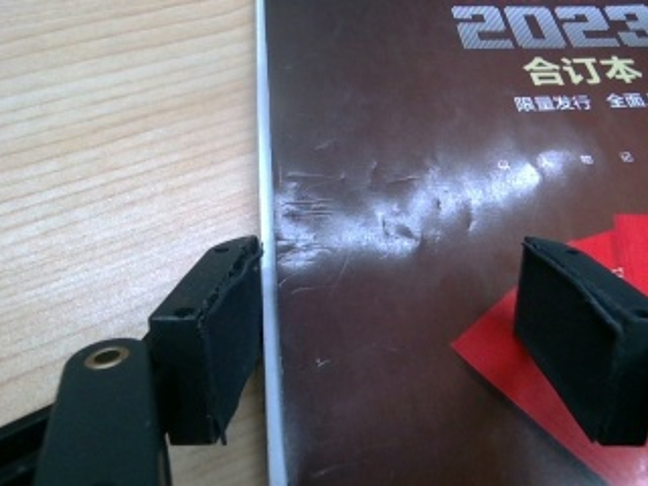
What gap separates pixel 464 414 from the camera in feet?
0.270

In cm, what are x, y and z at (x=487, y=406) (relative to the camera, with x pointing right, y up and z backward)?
(3.2, -3.2, -8.3)

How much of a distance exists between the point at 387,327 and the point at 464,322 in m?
0.016

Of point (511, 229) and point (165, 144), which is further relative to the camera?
point (165, 144)

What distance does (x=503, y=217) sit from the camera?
103 millimetres

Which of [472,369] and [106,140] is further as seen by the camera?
[106,140]

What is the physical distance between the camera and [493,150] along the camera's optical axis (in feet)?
0.383

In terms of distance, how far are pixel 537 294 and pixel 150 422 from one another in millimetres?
68

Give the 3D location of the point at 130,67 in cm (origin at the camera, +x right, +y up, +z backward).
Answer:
(-6.3, 5.7, -14.7)

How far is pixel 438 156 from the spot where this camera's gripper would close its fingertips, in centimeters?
3.4

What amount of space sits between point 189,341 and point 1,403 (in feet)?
0.213

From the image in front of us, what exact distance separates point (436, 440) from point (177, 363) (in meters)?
0.049

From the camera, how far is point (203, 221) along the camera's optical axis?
121mm

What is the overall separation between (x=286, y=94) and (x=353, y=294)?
2.77 inches

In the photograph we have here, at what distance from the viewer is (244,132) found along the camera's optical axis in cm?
13.5

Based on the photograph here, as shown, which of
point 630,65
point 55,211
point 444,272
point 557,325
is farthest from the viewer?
point 630,65

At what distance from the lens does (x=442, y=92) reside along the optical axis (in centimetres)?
12.9

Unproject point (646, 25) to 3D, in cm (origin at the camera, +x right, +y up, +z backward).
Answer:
(12.0, 8.1, -15.6)

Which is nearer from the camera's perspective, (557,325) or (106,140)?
(557,325)

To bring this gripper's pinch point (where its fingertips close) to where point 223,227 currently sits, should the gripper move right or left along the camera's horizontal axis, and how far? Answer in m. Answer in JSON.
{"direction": "left", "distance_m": 0.043}

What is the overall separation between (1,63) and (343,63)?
0.110 metres

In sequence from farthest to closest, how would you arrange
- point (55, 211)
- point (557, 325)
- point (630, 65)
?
point (630, 65) → point (55, 211) → point (557, 325)

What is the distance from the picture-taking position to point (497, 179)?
110 millimetres

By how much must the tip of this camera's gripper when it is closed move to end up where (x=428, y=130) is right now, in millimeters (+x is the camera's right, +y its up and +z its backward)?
(13, 39, -7)

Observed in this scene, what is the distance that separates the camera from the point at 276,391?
0.085 meters

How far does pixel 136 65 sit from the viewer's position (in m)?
0.147

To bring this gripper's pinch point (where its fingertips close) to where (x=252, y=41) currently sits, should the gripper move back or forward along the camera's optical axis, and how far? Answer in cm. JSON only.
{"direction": "forward", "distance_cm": 4.1}
